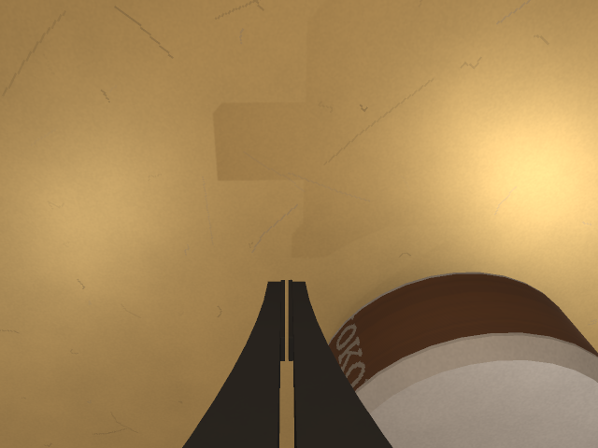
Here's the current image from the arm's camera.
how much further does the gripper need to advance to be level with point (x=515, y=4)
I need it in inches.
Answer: 0.5 inches more.
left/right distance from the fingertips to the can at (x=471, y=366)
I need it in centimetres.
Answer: For the can at (x=471, y=366): 4.3 centimetres to the right.
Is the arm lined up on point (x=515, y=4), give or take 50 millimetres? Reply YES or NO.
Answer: NO
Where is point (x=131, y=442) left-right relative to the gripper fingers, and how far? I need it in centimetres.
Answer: Roughly 5.8 centimetres to the left for point (x=131, y=442).
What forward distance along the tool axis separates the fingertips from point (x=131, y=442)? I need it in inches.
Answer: Around 0.4 inches to go.
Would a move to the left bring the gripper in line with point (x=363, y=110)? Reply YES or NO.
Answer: NO
